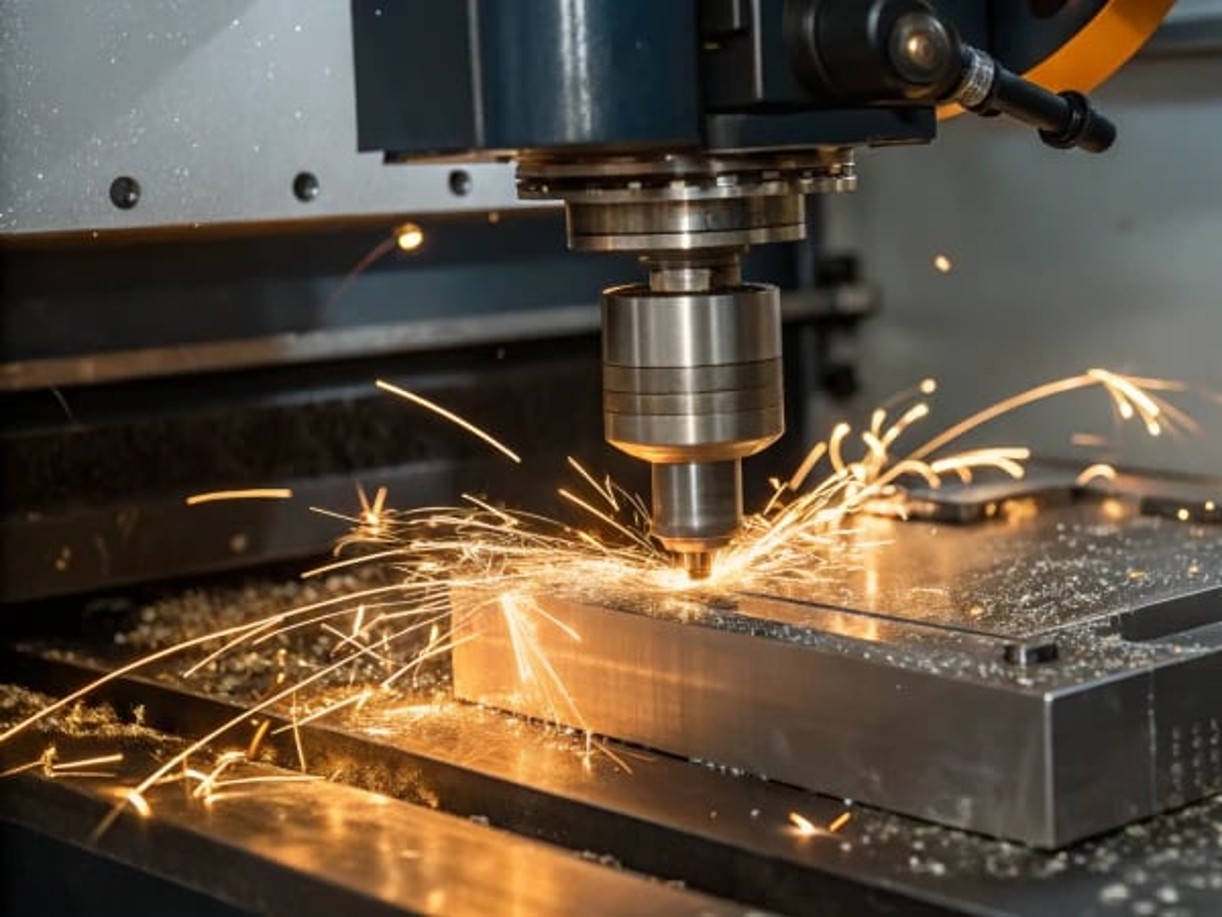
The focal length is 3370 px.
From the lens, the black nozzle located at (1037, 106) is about 120 cm away.
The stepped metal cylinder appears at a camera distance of 122 cm.
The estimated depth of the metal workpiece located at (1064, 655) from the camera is 118 cm.
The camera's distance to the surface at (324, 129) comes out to 136 cm.
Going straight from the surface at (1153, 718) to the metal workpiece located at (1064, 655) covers 4 cm.
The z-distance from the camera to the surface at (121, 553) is 151 cm.
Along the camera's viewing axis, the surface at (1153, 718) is 116 cm out.
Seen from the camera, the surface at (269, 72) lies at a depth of 133 cm.
